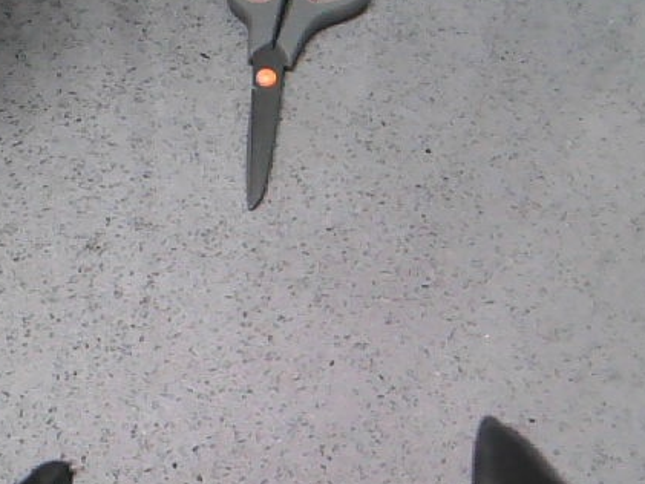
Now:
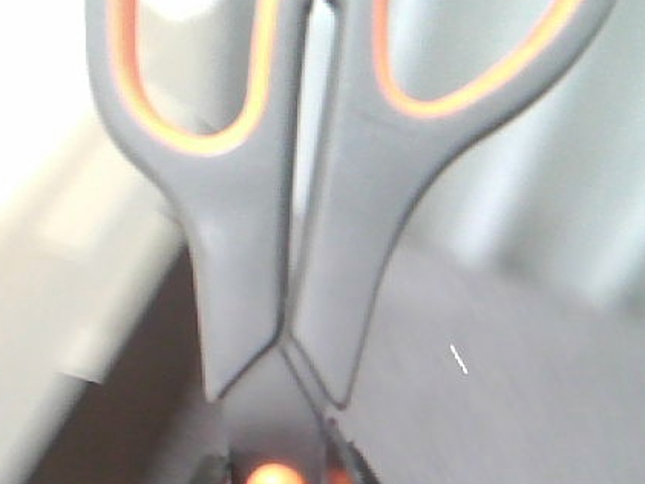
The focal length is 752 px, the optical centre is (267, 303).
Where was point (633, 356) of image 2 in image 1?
out of view
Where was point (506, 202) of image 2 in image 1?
out of view
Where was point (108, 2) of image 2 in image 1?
moved
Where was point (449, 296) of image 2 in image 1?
out of view
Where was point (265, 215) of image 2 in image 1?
moved
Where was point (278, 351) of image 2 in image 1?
moved
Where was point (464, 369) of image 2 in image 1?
out of view
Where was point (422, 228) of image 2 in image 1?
out of view
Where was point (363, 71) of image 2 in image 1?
moved
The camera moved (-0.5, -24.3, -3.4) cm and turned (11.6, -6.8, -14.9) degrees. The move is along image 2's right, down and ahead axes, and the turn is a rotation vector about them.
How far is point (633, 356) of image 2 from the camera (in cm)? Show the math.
Match in image 1: out of view, so can't triangulate
Depth by eye ≈ 64.2 cm
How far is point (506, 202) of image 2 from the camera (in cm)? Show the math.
Match in image 1: out of view, so can't triangulate
Depth by eye ≈ 62.6 cm
